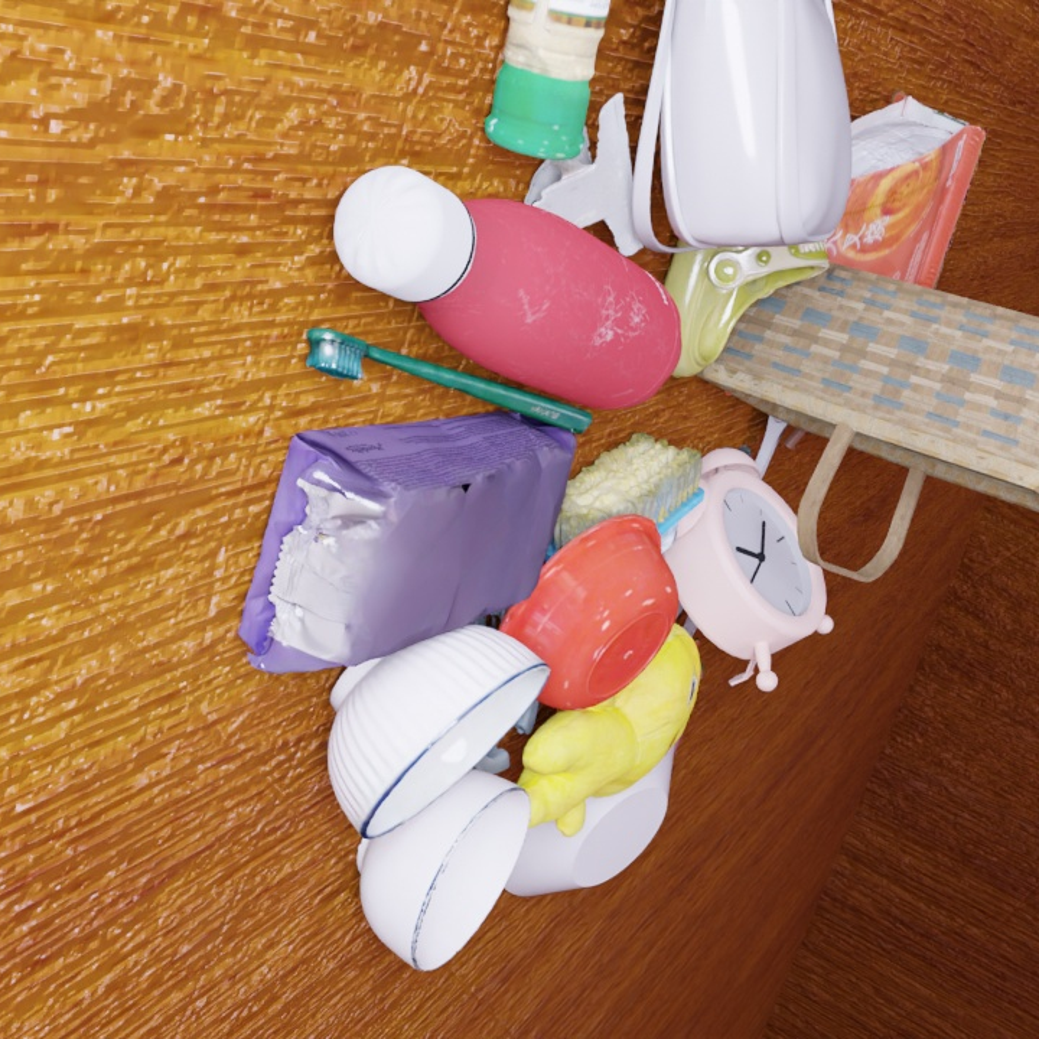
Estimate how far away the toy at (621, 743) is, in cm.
87.2
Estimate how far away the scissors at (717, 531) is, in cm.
104.6
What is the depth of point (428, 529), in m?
0.574
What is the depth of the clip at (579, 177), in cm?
62.1
